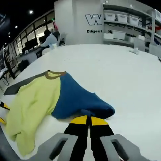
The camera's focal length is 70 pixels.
Prompt: I'd like the distance from the camera to the person at (48, 38). (Unit: m)
Response: About 1.663 m.

Prompt: Tell me the depth offset from the spot at (38, 100) to the spot at (52, 40). (Unit: m)
Response: About 1.498 m.

Prompt: What's the range from the camera to the spot at (62, 83) (m)?
Response: About 0.295 m.

Prompt: Guess how far the spot at (44, 88) is from the lens. (Unit: m)
Response: About 0.290 m.

Prompt: How much distance separates the camera from the spot at (108, 39) (m)?
Response: About 1.588 m.

